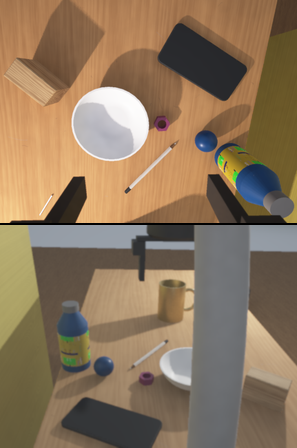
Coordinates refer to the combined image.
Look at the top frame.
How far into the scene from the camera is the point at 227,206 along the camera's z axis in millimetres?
92

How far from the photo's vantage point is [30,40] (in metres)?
0.293

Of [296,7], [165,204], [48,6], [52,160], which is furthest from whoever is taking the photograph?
[296,7]

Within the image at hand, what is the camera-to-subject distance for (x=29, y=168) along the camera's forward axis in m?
0.342

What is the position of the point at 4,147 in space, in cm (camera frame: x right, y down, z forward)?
(-27.5, 7.0, 33.2)

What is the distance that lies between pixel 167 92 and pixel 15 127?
29.1 cm

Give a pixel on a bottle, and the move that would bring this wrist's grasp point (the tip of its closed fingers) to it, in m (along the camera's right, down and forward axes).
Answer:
[253,179], offset (0.148, 0.043, 0.121)

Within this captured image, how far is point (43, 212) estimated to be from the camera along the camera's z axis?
363 mm

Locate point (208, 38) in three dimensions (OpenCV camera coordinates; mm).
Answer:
(103, -126, 300)

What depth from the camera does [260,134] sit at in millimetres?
660

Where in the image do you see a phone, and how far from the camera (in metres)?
[201, 62], 0.300 metres

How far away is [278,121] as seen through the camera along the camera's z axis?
22.80 inches

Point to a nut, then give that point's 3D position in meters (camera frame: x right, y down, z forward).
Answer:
(163, 127), at (0.028, 0.030, 0.322)

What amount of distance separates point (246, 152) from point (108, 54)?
0.295 metres

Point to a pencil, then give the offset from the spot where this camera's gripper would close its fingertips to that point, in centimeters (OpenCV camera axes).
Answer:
(149, 168), offset (0.3, 6.1, 21.9)

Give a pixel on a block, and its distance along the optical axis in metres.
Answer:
(36, 81), 0.258 metres

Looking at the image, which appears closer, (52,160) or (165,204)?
(52,160)

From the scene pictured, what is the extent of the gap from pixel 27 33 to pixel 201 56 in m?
0.298

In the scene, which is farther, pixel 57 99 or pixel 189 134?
pixel 189 134

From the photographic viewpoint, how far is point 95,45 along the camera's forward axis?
0.298 m

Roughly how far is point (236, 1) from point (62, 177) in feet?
1.486

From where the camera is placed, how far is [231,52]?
0.306 metres

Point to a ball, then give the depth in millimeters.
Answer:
(206, 141), 299 millimeters
